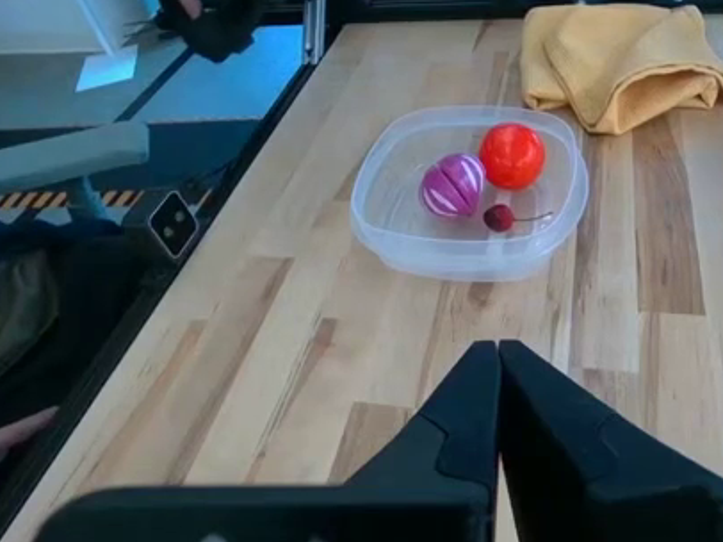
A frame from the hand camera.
the red round fruit @ 513,156 - width: 2.0 in
